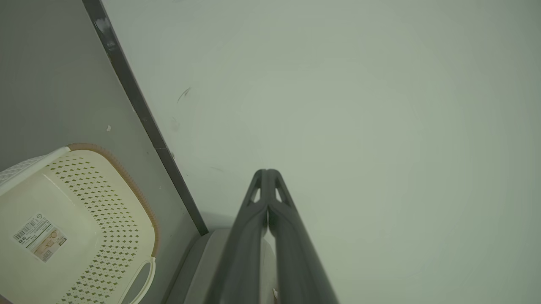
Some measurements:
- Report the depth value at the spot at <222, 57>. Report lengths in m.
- Looks like 0.470 metres.
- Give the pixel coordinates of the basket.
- <89, 190>
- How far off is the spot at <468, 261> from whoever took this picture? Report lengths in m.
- Its depth is about 0.717 metres.
